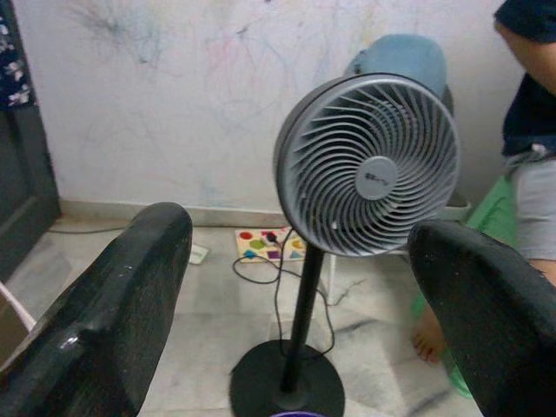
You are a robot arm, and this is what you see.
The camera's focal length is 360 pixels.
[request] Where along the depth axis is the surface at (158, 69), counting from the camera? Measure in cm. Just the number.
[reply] 114.8
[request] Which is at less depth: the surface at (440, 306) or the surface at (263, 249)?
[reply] surface at (440, 306)
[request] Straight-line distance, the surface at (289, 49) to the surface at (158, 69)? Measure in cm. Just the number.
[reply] 43.4
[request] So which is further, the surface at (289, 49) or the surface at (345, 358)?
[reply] surface at (289, 49)
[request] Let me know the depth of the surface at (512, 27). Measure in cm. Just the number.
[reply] 73.6
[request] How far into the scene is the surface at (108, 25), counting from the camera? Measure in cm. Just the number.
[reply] 106.8
